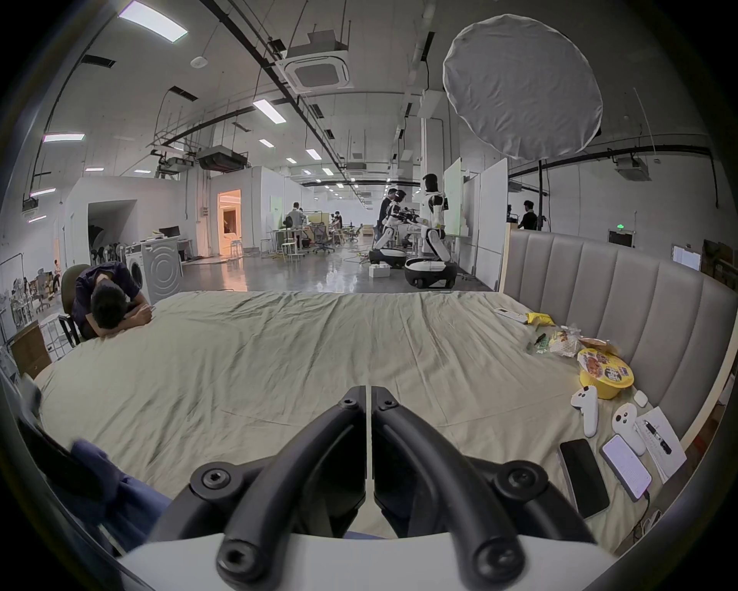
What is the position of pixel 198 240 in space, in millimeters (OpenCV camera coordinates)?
(-5523, -1795, 5518)

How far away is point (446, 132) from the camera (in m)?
4.791

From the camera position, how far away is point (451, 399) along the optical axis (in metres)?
0.386

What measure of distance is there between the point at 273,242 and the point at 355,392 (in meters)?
7.240

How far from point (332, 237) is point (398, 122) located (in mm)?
4263

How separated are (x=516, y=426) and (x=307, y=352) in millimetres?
506

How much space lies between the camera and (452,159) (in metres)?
5.054

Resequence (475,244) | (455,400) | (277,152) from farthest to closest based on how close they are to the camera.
(277,152)
(475,244)
(455,400)

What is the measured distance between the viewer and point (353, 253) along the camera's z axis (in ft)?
18.851

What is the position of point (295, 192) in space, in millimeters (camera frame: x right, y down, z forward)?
(-2512, -3496, 6611)

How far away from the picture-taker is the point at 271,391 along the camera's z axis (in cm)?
39.2

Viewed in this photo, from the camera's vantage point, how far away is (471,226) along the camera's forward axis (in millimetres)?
3429

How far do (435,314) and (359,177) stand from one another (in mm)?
7303

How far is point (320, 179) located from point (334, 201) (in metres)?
1.114

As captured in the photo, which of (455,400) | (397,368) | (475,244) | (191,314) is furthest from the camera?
(475,244)

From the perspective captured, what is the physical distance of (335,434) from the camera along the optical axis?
0.069 metres

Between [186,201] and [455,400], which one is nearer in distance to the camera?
[455,400]

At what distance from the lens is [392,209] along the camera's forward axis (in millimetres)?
3676

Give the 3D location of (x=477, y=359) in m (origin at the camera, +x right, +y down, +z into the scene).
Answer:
(0.280, 0.165, 0.508)

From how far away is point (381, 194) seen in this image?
21.868 feet

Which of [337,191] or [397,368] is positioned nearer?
[397,368]

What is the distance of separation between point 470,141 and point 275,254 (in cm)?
676.0

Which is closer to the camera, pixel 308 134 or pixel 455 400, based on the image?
pixel 455 400
